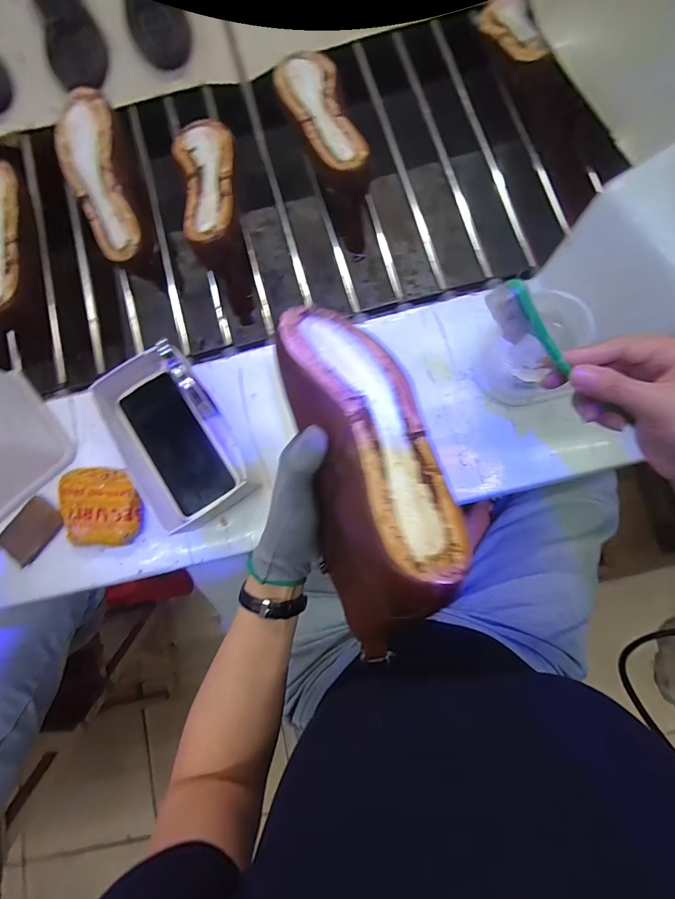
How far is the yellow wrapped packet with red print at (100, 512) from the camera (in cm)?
44.1
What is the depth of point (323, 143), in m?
0.496
